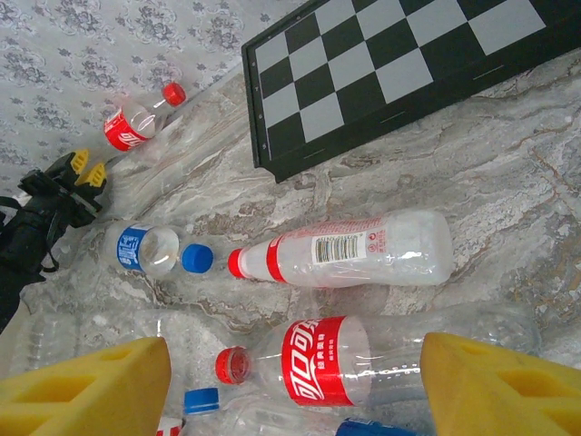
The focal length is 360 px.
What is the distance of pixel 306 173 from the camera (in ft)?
1.23

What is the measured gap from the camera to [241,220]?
1.313ft

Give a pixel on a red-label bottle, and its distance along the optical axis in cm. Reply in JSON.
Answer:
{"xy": [318, 363], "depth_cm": 23.9}

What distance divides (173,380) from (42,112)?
0.43 metres

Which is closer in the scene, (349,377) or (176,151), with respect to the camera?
(349,377)

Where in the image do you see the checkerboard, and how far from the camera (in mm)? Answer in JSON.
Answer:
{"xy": [408, 64], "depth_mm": 299}

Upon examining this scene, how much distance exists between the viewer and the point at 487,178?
278mm

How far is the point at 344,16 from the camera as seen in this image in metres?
0.36

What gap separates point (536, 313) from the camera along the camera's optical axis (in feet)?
0.77

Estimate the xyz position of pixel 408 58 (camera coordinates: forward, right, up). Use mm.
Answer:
(302, 100, 137)

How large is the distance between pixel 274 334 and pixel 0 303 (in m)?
0.32

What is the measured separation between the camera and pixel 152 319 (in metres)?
0.43

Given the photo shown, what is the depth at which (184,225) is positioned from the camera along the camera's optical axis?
0.45 meters

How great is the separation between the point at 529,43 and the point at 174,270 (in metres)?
0.41

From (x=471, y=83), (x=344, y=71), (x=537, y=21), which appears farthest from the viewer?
(x=344, y=71)

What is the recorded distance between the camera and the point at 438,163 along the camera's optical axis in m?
0.30

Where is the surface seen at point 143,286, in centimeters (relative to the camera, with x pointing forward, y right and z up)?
(45.3, -19.0, -8.7)

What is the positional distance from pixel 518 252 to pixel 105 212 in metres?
0.55

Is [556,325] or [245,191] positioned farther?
[245,191]
